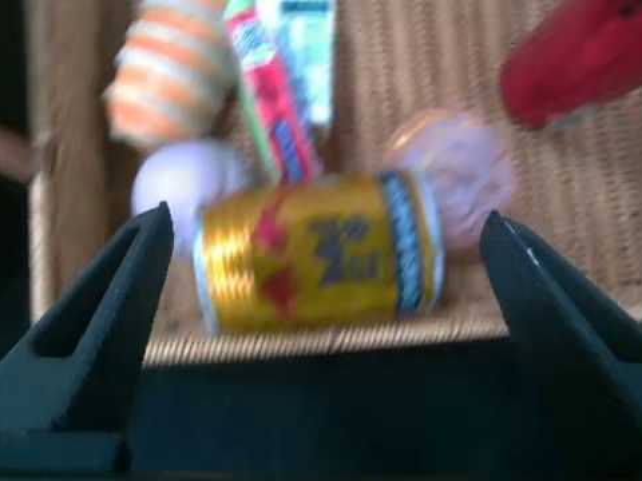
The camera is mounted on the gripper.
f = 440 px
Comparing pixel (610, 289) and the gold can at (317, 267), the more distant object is pixel (610, 289).
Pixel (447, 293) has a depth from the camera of 0.269 m.
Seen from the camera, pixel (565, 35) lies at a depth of 0.216 m.
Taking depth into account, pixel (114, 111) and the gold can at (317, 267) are 0.154 m apart.
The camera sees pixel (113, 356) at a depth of 0.084 m.
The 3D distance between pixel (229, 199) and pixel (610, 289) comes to 0.241 m.
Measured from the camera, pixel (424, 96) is 0.281 m away.
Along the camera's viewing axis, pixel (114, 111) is 0.236 m out.
